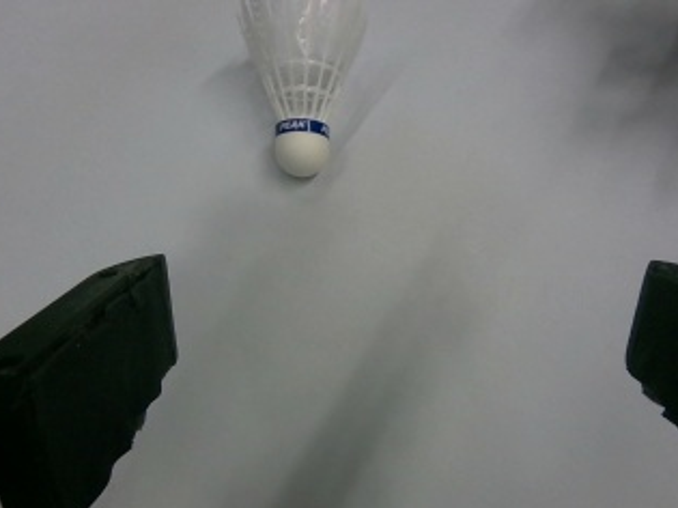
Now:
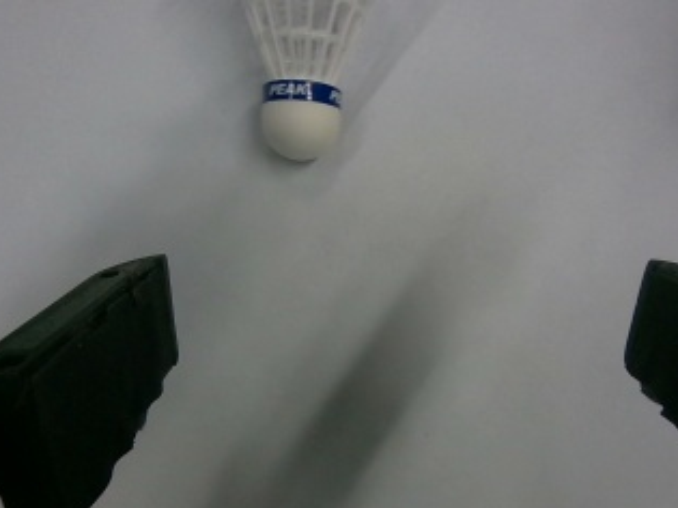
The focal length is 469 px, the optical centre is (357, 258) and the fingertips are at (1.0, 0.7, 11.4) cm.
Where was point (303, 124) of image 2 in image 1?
[303, 148]
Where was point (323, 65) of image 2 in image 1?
[316, 109]
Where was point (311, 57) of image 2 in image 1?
[307, 104]
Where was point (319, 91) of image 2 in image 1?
[314, 125]
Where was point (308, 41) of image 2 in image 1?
[305, 94]
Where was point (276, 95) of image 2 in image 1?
[284, 130]
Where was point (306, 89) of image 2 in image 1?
[305, 124]
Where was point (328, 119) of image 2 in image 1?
[321, 145]
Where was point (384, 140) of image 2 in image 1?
[362, 164]
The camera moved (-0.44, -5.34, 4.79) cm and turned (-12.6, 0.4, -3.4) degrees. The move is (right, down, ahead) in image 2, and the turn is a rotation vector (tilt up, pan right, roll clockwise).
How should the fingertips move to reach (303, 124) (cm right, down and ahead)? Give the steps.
Same point in image 1: (303, 148)
Lens distortion: small
With the camera's turn undone = (303, 148) rotated by (12.6, -0.4, 3.4) degrees = (306, 28)
Parallax in y = 28 - 124 = -96 px
Pixels from centre = 28 - 258 = -230 px
Depth = (focal length * move down - pixels from centre * move ahead) / parallax = (469 * (-5.34) - (-230) * 4.79) / (-96) = (-2504.46 - (-1101.7)) / (-96) = -1402.76 / (-96) = 14.6 cm
Right of the camera = (x - centre x) * depth / focal length = (303 - 357) * 14.6 / 469 = -1.7 cm
Down from the camera = (y - centre y) * depth / focal length = (124 - 258) * 14.6 / 469 = -4.2 cm
From the fingertips = (right, down, depth) - fingertips = (-1.7, -4.2, 14.6) - (1.0, 0.7, 11.4) = (-2.7, -4.9, 3.2) cm
If I closed now, would that point be between the fingertips? no
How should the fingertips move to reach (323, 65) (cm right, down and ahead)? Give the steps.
Same point in image 1: (316, 109)
Lens distortion: small
With the camera's turn undone = (316, 109) rotated by (12.6, -0.4, 3.4) degrees = (321, -18)
Parallax in y = -18 - 65 = -83 px
Pixels from centre = -18 - 258 = -276 px
Depth = (focal length * move down - pixels from centre * move ahead) / parallax = (469 * (-5.34) - (-276) * 4.79) / (-83) = (-2504.46 - (-1322.04)) / (-83) = -1182.42 / (-83) = 14.2 cm
Right of the camera = (x - centre x) * depth / focal length = (323 - 357) * 14.2 / 469 = -1.0 cm
Down from the camera = (y - centre y) * depth / focal length = (65 - 258) * 14.2 / 469 = -5.8 cm
From the fingertips = (right, down, depth) - fingertips = (-1.0, -5.8, 14.2) - (1.0, 0.7, 11.4) = (-2.0, -6.5, 2.8) cm
If I closed now, would that point be between the fingertips? no
